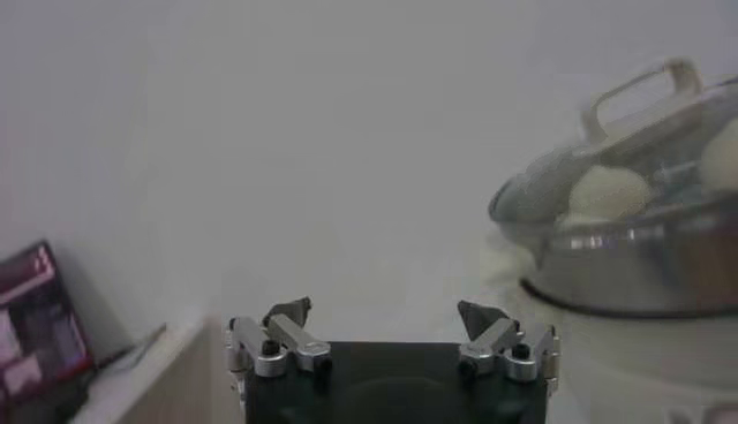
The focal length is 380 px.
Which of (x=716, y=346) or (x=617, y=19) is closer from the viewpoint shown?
(x=716, y=346)

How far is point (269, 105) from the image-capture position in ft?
2.007

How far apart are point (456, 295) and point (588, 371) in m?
0.347

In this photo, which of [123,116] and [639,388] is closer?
[639,388]

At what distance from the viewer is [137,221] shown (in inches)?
25.68

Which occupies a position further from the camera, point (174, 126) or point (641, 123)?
point (174, 126)

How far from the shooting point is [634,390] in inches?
11.11

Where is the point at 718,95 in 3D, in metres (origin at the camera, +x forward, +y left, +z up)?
(0.375, -0.347, 0.118)

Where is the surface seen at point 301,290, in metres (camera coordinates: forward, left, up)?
(0.669, 0.122, -0.137)

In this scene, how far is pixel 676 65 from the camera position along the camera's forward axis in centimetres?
58.7

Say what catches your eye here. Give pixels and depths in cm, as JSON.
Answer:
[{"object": "covered steamer", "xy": [646, 259], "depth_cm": 22.3}, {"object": "baozi", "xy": [608, 191], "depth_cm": 37.8}]

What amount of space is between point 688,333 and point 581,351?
0.320 feet

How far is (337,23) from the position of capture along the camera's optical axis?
587 mm

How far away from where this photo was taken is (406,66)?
0.598m

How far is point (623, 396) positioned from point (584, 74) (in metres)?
0.494

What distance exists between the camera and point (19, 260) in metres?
0.588

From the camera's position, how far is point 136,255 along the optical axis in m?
0.664

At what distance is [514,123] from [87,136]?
0.705 meters
